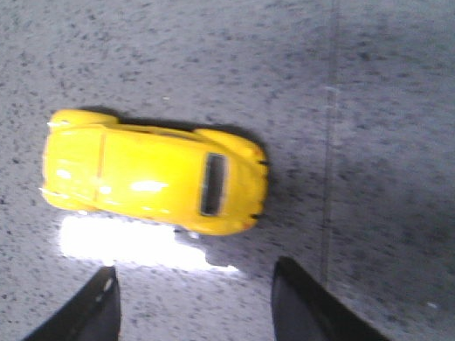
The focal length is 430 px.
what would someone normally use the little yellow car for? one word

playing

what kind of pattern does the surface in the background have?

light speckles on grey

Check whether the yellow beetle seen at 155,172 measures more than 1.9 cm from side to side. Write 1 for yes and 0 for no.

1

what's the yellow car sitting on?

a dark grey surface

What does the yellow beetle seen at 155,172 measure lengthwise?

10.5 cm

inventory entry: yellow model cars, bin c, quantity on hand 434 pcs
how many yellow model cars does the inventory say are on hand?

434 pcs

